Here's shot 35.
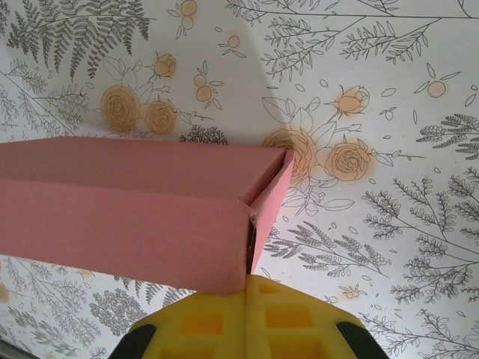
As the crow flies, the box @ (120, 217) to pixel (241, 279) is 4.1cm.
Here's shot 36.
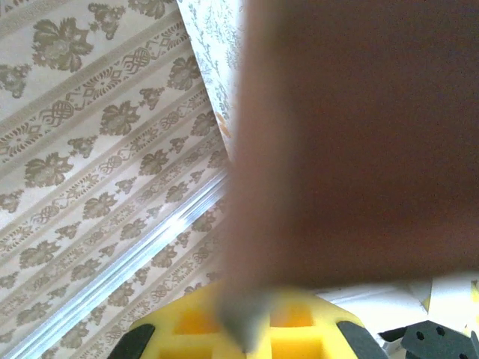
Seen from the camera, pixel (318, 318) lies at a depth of 6.6cm.
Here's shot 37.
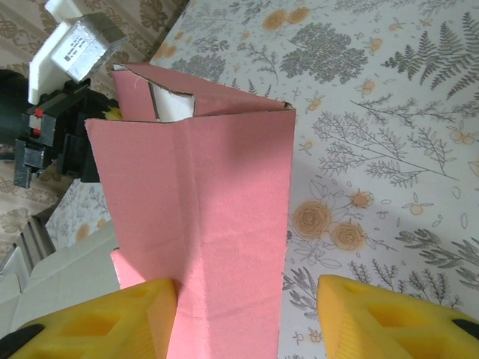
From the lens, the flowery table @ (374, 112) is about 31.3cm away.
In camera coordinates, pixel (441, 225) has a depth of 24.5cm.
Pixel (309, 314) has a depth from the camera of 27.6cm.
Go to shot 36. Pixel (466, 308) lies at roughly 18.3cm from the camera.
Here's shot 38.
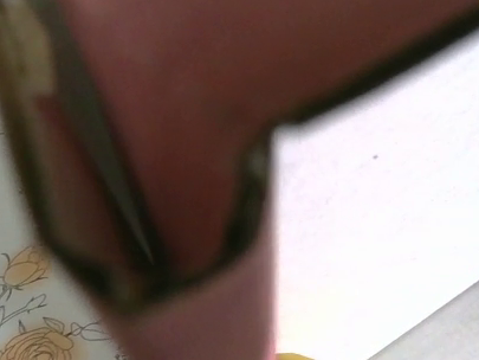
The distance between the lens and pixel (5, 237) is 18.5cm.
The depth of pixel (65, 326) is 15.7cm.
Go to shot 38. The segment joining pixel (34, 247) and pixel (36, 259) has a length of 0.5cm.
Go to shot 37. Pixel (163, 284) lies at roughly 8.4cm from the camera.
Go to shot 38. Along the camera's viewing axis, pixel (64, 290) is 16.6cm out.
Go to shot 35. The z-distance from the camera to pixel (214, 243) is 8.1cm.
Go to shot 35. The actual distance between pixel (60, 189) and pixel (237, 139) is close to 14.1cm.
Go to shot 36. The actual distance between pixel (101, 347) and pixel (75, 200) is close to 38.5cm.
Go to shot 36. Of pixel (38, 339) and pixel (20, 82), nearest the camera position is pixel (20, 82).
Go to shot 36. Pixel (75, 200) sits 52.1cm from the camera.
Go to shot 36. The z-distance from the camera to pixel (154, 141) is 56.4cm.
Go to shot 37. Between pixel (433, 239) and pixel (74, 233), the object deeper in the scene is pixel (74, 233).
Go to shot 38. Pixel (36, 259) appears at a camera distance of 17.6cm.
